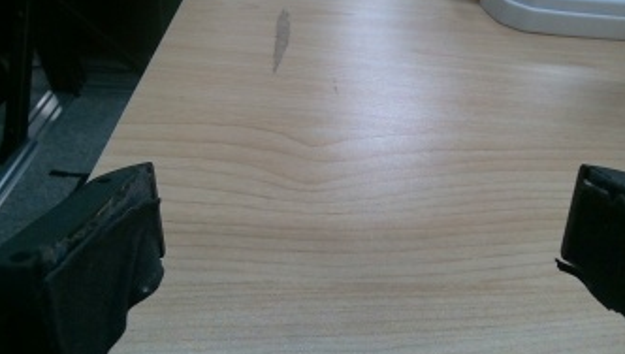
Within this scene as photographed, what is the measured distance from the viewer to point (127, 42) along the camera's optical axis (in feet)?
3.838

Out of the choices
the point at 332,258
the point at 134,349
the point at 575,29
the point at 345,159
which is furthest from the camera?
the point at 575,29

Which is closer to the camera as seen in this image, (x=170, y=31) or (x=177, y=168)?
(x=177, y=168)

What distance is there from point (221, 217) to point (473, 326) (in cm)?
9.4

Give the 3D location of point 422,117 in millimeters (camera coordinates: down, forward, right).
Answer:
(-31, 214, 58)

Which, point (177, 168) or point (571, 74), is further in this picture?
point (571, 74)

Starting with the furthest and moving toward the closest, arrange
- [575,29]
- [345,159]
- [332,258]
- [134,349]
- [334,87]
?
[575,29], [334,87], [345,159], [332,258], [134,349]

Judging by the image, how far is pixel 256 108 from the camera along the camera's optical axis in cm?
20.5

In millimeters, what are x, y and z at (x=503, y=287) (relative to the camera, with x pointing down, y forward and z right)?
(39, 142, 67)

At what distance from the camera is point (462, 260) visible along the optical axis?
0.148 m

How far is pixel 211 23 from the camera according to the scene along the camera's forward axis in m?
0.271

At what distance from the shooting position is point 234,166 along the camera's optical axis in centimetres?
17.3

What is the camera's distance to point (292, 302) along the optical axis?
0.130 metres

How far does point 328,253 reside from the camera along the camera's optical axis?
14.5cm

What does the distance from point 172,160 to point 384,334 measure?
0.108 metres

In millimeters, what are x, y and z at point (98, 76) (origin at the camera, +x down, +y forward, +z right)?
(-321, 1303, -680)

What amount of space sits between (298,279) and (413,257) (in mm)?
43

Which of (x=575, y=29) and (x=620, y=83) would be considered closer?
(x=620, y=83)

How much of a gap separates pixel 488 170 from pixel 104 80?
137.5cm

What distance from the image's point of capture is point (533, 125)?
0.220 m

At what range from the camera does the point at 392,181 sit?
176mm

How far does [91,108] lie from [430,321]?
1290 millimetres

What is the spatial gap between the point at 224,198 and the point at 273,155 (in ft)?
0.107
